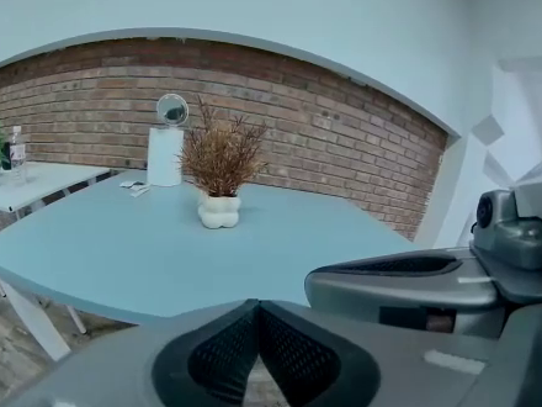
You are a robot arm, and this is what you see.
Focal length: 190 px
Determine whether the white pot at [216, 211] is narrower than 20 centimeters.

yes

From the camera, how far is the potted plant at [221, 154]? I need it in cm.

Roughly 36.1 centimeters from the viewpoint.

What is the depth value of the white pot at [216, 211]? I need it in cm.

It's about 41.4 centimeters away.

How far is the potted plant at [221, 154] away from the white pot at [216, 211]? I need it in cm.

Looks like 12.7 centimeters.

